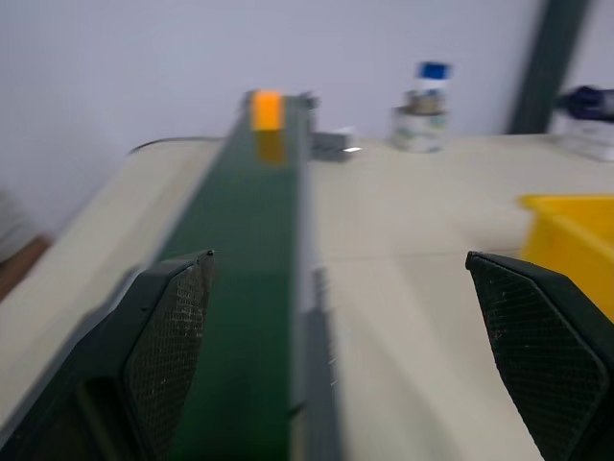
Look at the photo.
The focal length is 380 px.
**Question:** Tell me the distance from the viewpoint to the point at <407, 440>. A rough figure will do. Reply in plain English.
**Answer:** 193mm.

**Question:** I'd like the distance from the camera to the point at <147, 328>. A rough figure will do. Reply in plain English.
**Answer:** Approximately 64mm.

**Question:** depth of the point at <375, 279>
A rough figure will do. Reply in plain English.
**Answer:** It's roughly 318mm from the lens.

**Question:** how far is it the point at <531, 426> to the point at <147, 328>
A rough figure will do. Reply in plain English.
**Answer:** ~77mm

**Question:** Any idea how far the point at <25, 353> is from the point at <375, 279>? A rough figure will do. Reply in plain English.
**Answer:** Somewhere around 254mm.

